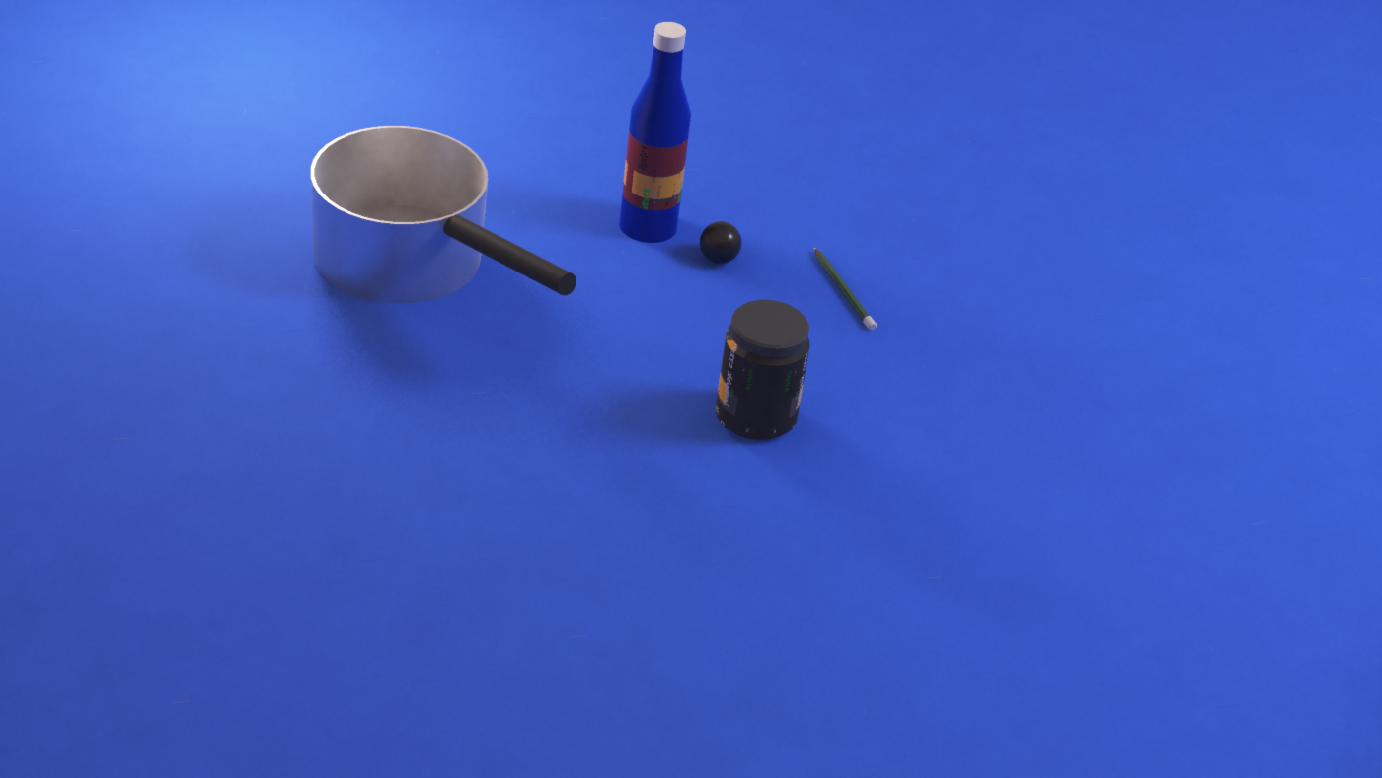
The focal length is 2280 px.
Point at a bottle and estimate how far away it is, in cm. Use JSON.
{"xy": [657, 143], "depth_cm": 224.5}
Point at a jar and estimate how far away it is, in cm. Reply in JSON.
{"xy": [763, 369], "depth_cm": 203.3}
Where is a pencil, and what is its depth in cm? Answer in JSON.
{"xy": [845, 290], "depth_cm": 227.7}
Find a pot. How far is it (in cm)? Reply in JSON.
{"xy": [409, 193], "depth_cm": 230.9}
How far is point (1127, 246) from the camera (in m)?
2.408
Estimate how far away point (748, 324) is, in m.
2.041
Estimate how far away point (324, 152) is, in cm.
221.9
